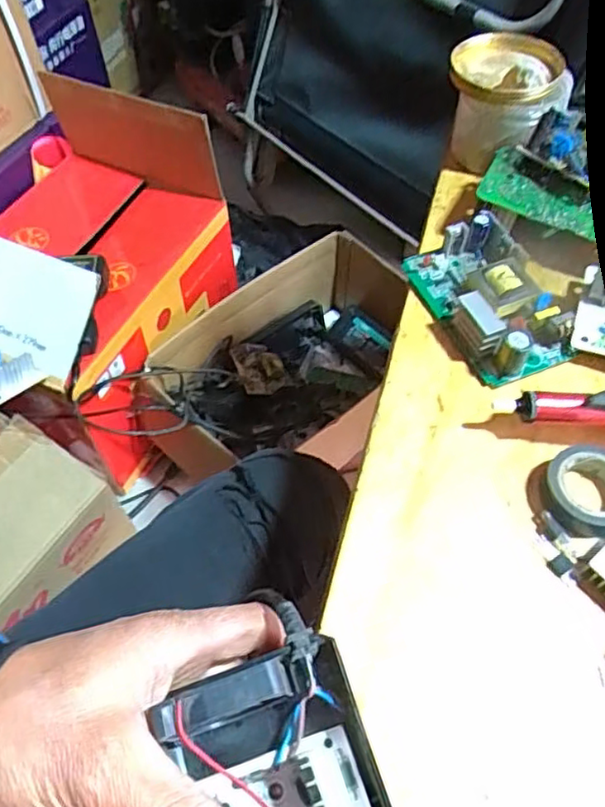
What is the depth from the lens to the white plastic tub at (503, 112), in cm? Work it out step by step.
Opposite edges: (483, 33), (482, 175)
Real size parallel to the image plane ≈ 11.6 cm
Apparent size = sqrt((483 - 482)^2 + (175 - 33)^2) = 142 px
Focal length ≈ 630 px
Depth = focal length * real size / apparent size = 630 * 11.6 / 142 = 51.5 cm
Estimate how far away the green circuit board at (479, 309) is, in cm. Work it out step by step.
Opposite edges: (446, 227), (552, 368)
Real size parallel to the image plane ≈ 11.9 cm
Apparent size = sqrt((552 - 446)^2 + (368 - 227)^2) = 176 px
Depth = focal length * real size / apparent size = 630 * 11.9 / 176 = 42.6 cm
